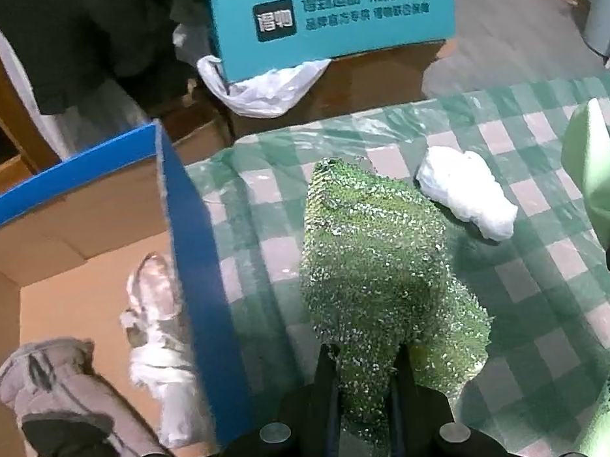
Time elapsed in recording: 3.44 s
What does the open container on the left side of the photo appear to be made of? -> It appears to be made of cardboard.
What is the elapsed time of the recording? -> 3.44 s
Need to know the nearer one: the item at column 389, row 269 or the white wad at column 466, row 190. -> the item at column 389, row 269
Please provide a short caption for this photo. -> Gripper at a sparkly green cloth
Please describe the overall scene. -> A dark two-fingered gripper is positioned at a glittery green cloth on a surface with a checked covering. A white bundle lies nearby, and an open box with a blue rim holding a few items stands on the left. A teal box with printed characters is visible in the background.
